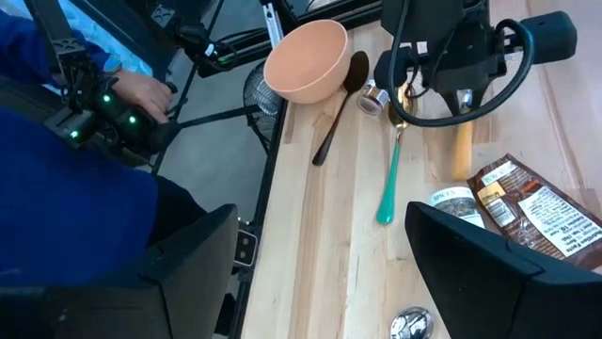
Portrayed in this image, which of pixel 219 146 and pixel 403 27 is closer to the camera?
pixel 403 27

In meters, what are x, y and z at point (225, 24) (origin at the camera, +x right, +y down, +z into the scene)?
(-0.679, -1.311, 2.795)

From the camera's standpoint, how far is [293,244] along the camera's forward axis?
0.424 m

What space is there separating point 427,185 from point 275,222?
0.717 ft

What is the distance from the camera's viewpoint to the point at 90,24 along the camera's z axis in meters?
2.199

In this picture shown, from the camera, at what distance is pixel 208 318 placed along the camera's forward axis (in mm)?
81

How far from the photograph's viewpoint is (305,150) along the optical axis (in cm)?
49.3

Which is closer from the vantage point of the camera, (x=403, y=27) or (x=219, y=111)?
(x=403, y=27)

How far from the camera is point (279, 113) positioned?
0.564m

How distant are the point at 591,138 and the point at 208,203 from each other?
1.715 meters

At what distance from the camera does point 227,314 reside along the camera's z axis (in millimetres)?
431

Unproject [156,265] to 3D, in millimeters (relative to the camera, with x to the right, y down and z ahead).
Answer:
(-30, 20, 64)

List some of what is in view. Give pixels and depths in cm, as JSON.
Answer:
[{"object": "black spoon", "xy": [356, 73], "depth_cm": 49.7}]

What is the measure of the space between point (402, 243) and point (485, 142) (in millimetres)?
156

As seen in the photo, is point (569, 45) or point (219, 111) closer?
point (569, 45)

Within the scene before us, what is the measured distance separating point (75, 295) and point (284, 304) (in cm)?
38.6

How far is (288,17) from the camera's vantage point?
57.1 centimetres

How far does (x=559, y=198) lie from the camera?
0.292 metres
